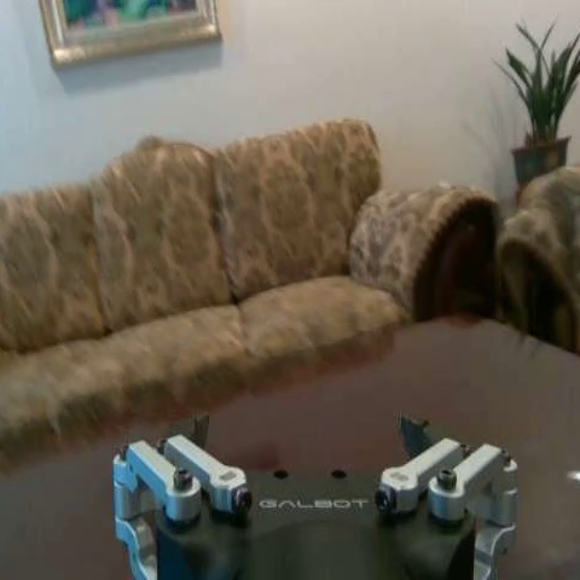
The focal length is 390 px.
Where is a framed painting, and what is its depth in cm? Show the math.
Location: (85, 29)
Edges: (46, 33), (219, 33)
Size in pixels = 219 - 46 = 173 px
True size ~ 77.4 cm
Distance = focal length * true size / size in pixels = 390 * 77.4 / 173 = 174.5 cm
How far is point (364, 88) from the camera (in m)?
2.03
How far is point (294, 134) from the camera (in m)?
1.74
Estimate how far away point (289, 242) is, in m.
1.70
